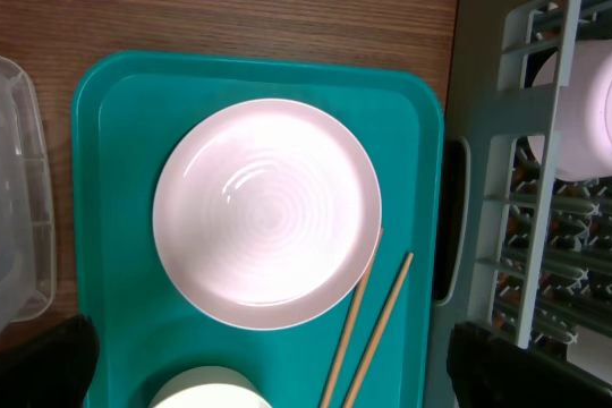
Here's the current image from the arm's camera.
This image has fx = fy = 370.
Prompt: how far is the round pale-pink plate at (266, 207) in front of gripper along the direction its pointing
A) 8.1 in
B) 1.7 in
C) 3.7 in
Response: A) 8.1 in

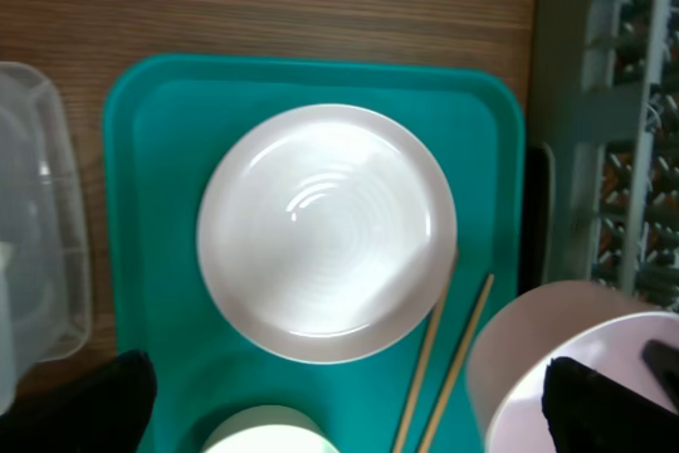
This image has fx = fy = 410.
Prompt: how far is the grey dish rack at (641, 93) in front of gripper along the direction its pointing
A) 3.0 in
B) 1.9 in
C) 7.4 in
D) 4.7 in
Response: C) 7.4 in

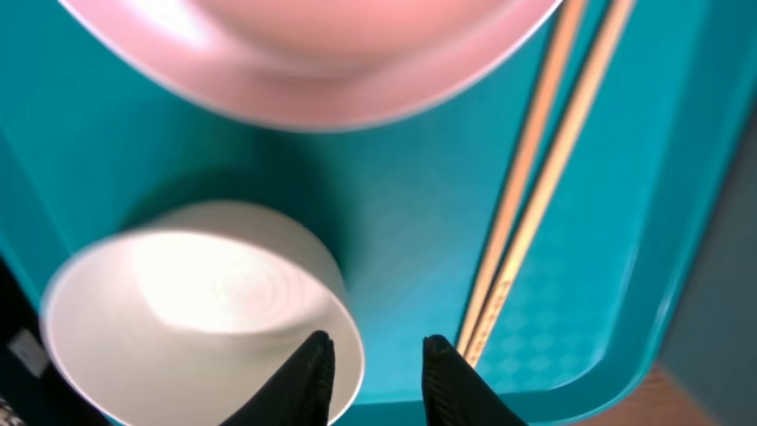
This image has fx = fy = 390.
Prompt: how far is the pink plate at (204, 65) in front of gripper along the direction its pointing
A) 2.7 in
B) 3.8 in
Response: A) 2.7 in

